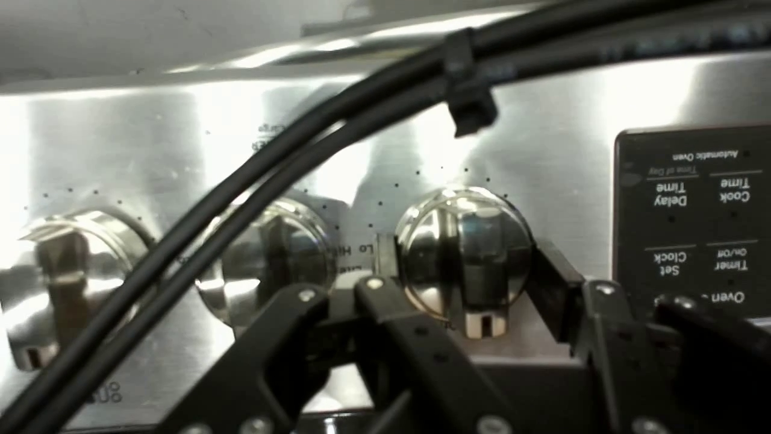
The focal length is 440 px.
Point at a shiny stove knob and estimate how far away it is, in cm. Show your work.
Pixel: (464, 252)
Edge pixels: (396, 229), (525, 283)
Size in pixels = √((525 − 396)² + (283 − 229)²) = 140 px
True size ≈ 4.9 cm
Depth = focal length × true size ÷ size in pixels = 440 × 4.9 ÷ 140 = 15.4 cm
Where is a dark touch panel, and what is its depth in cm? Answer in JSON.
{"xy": [680, 211], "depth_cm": 17.5}
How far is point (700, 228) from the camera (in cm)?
17.7
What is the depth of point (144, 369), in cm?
18.1
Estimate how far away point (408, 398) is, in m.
0.089
